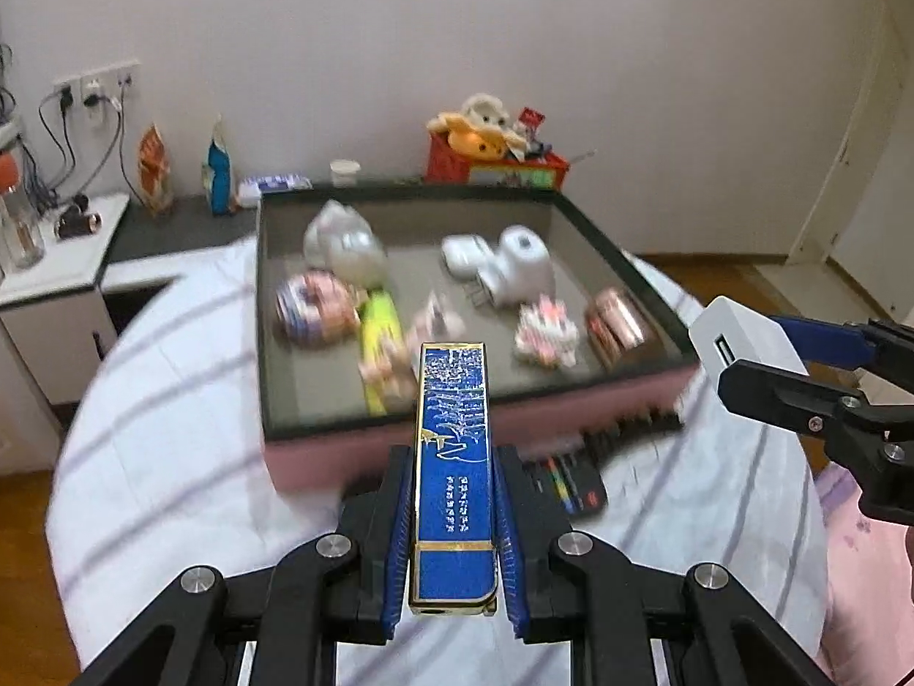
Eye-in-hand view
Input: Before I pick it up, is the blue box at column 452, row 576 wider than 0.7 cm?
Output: Yes.
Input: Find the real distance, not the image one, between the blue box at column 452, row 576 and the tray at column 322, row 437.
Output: Approx. 12.3 cm.
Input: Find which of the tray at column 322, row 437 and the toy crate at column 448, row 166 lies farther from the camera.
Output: The toy crate.
